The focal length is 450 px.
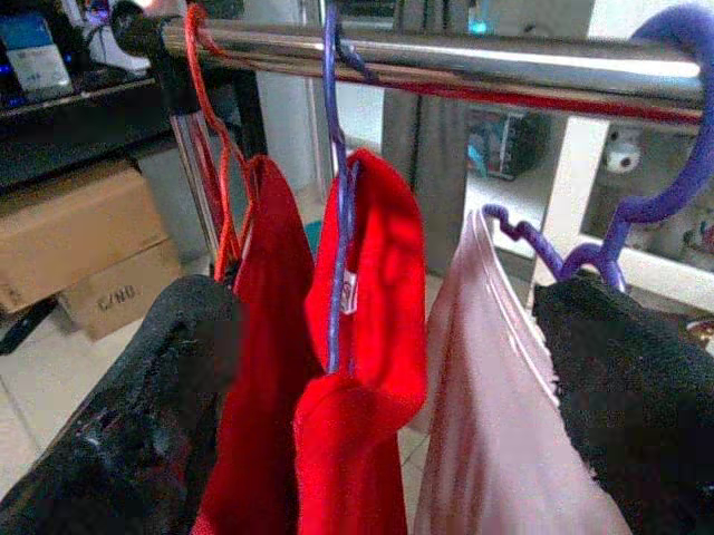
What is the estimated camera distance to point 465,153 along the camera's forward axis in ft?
3.59

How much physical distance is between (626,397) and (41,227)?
127.7 centimetres

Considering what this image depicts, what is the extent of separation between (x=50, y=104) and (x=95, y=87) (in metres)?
0.10

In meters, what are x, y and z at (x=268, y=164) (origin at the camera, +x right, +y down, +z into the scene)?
(-0.063, -0.069, 0.324)

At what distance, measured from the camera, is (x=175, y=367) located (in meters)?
0.07

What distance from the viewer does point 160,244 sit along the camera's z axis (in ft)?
4.25

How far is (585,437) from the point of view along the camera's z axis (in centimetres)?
8.2

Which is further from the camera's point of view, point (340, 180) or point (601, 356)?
point (340, 180)

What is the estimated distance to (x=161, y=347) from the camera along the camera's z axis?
70mm

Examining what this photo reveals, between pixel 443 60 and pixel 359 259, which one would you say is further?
pixel 359 259

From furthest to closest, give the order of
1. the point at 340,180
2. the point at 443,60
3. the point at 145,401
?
1. the point at 340,180
2. the point at 443,60
3. the point at 145,401

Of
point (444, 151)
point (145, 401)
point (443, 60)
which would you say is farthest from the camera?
point (444, 151)

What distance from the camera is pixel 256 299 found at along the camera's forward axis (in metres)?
0.29

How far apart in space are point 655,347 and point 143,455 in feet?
0.26

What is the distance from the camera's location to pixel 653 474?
6.7 centimetres

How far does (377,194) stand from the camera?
0.852 feet

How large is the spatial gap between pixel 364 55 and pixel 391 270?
124mm

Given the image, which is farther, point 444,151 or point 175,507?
point 444,151

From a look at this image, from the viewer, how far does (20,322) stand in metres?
1.33

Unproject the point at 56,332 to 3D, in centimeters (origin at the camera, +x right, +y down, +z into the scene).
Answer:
(-87.3, 20.8, 131.3)

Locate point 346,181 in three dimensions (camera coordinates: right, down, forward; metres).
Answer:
(-0.004, -0.035, 0.196)

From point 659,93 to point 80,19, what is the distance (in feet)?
4.73
